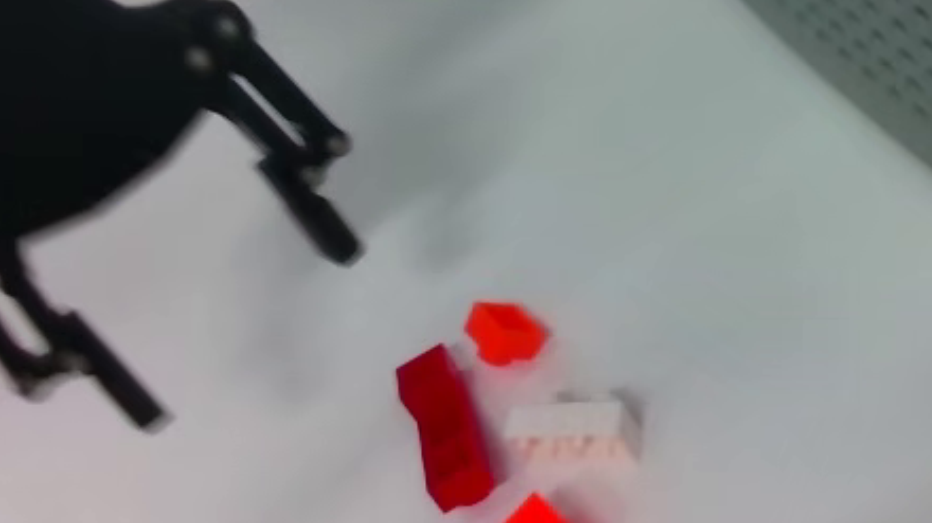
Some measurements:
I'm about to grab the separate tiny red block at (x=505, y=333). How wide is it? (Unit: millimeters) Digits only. 22
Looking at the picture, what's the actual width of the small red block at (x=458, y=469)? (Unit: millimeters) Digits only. 15
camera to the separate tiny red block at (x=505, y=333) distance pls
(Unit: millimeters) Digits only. 345
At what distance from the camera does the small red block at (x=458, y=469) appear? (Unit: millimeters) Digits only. 324
